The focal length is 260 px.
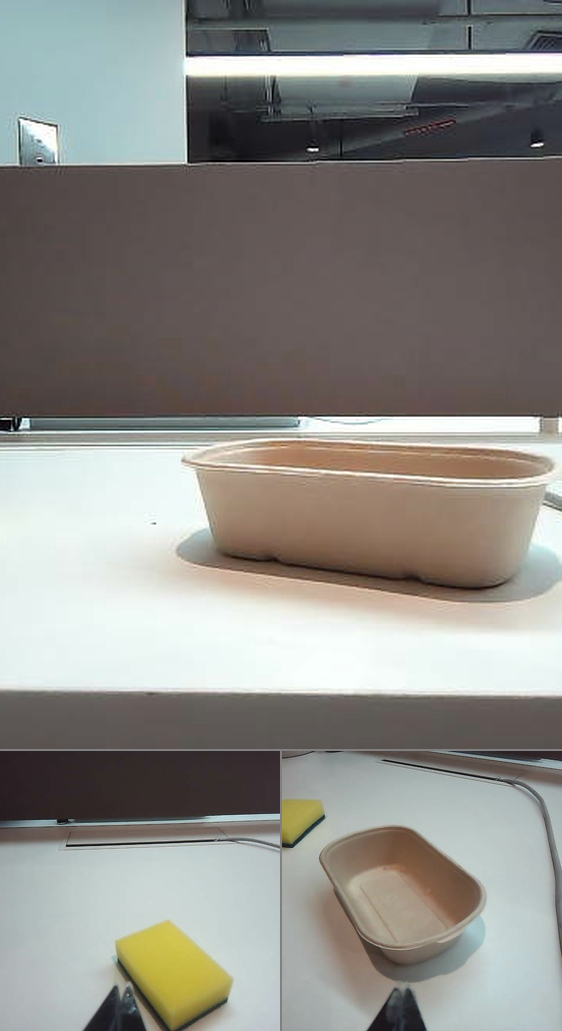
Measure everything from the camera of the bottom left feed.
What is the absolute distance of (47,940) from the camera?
0.33 m

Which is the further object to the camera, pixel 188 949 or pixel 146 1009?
pixel 188 949

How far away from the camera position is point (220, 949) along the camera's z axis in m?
0.32

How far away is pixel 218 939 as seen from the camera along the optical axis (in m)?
0.33

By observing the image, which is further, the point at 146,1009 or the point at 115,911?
the point at 115,911

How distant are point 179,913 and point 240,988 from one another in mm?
134

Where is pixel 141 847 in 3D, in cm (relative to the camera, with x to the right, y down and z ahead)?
(0.2, -9.6, 58.2)

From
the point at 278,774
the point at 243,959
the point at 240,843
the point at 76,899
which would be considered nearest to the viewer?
the point at 243,959

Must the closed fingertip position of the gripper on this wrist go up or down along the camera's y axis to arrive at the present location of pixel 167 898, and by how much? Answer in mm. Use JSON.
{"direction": "up", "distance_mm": 27}

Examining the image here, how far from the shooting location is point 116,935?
1.113ft

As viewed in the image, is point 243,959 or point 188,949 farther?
point 243,959

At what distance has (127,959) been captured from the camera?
0.27 meters

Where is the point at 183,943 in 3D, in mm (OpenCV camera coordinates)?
(46, 56, 281)

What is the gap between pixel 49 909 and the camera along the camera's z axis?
0.39 metres

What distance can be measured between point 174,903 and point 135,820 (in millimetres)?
372

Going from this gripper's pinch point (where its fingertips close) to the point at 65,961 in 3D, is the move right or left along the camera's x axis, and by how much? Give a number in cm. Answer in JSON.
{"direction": "left", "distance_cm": 7.8}

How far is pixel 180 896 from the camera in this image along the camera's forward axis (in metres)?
0.41

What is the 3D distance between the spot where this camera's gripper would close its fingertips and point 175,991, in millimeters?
149

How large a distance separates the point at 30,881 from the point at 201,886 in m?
0.29

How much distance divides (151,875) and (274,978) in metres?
0.26

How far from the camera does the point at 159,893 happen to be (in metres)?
0.42

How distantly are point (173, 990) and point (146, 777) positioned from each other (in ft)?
1.78

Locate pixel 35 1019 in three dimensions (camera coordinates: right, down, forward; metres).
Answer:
(-0.095, 0.116, 0.244)

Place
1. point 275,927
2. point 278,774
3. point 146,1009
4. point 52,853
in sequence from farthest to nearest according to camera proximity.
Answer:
point 278,774
point 52,853
point 275,927
point 146,1009

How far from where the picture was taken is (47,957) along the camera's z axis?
30.8 cm

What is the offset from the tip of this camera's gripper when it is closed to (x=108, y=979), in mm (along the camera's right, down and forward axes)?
(-27, 55, 185)

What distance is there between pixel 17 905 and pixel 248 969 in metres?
0.33
